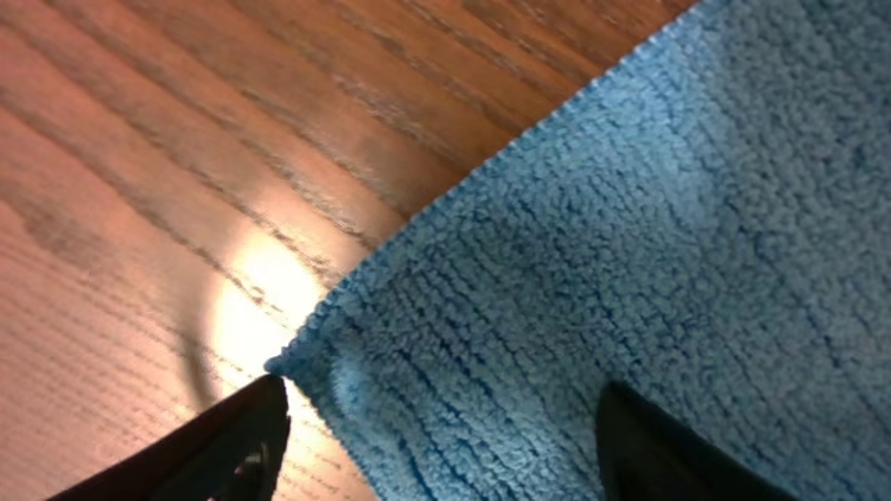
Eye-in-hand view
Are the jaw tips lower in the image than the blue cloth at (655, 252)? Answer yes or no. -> Yes.
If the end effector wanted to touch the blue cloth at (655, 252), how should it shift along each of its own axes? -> It's 0.04 m to the right, 0.03 m up and 0.01 m forward.
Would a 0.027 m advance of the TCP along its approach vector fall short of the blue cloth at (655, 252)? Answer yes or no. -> no
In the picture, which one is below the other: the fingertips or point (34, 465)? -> Point (34, 465) appears below the fingertips in the picture.
